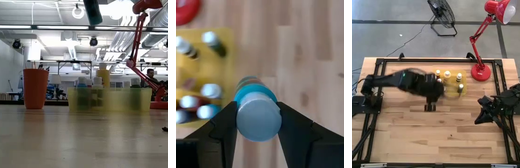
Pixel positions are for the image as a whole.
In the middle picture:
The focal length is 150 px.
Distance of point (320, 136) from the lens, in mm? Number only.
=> 63
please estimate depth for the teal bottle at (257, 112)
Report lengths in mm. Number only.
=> 89
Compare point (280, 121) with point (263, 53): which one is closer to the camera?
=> point (280, 121)
